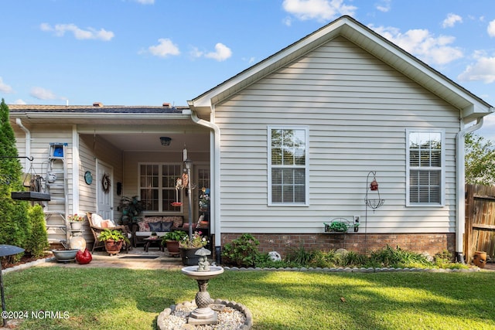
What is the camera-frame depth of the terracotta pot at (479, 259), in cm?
660.2
